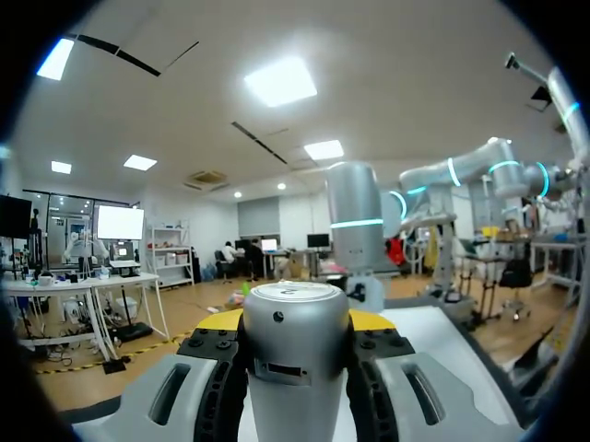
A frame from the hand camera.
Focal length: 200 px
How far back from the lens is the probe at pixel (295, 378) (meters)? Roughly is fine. 0.07m
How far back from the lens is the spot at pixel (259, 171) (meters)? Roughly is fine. 4.12m
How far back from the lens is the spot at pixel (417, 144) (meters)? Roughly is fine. 2.86m
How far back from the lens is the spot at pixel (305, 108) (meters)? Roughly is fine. 2.11m
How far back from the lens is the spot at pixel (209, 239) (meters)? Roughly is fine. 5.29m
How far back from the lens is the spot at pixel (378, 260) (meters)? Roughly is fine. 0.32m
